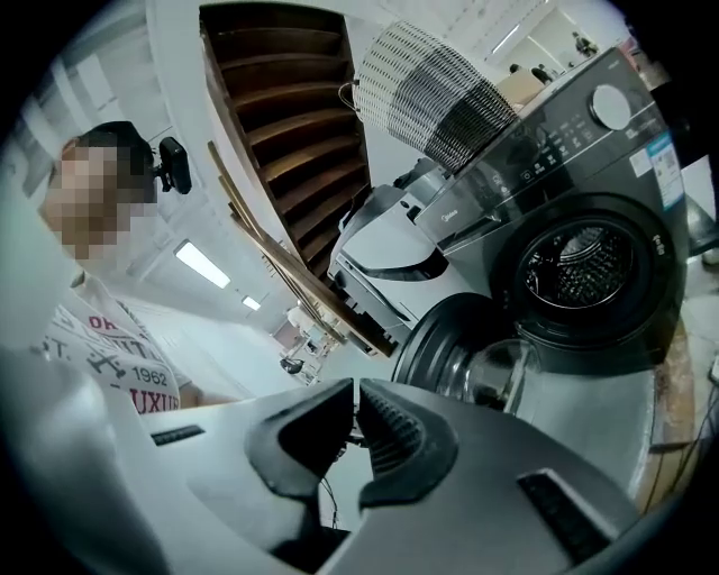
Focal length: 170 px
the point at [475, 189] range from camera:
26.3 centimetres
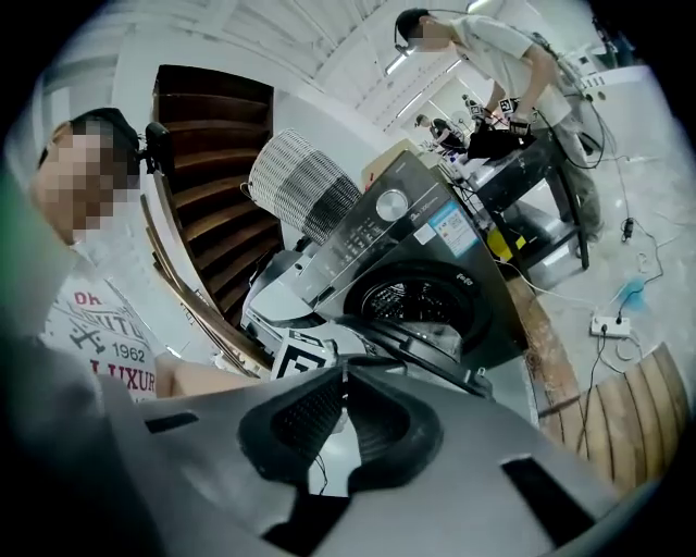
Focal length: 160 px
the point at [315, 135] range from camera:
132.2 centimetres
